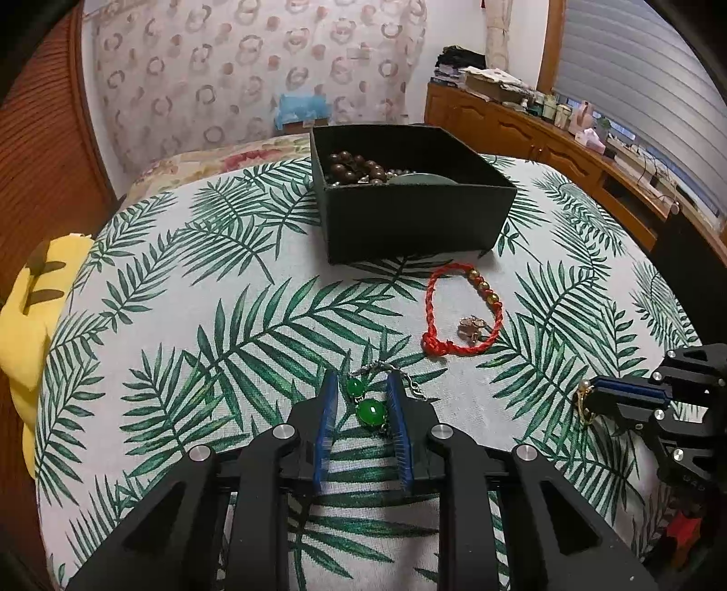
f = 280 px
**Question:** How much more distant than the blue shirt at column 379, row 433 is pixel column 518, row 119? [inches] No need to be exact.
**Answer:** Blue shirt not found.

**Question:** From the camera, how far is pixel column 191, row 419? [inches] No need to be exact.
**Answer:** Roughly 4 in.

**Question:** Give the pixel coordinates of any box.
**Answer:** column 408, row 213

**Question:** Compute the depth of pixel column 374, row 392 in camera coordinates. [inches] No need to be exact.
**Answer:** Roughly 5 in.

